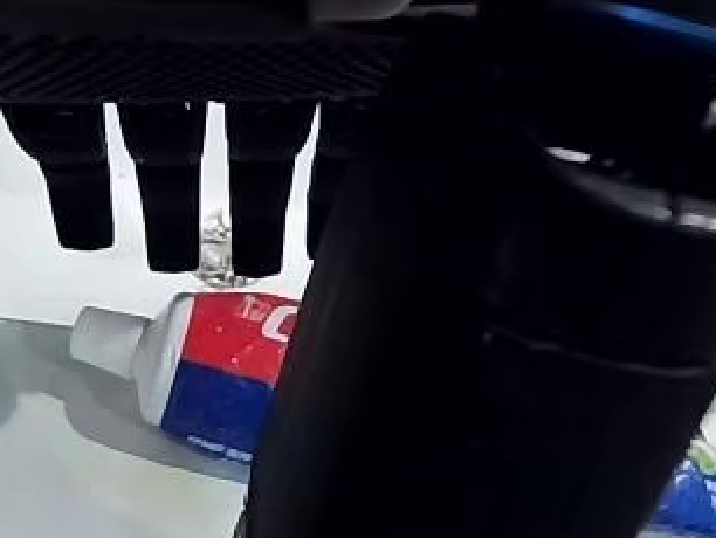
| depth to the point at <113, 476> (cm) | 17.2 |
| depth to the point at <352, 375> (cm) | 4.5 |
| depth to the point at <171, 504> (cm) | 17.2 |
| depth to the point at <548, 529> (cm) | 4.9 |
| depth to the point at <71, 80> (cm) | 7.1 |
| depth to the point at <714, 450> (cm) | 25.6 |
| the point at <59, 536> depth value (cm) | 15.6 |
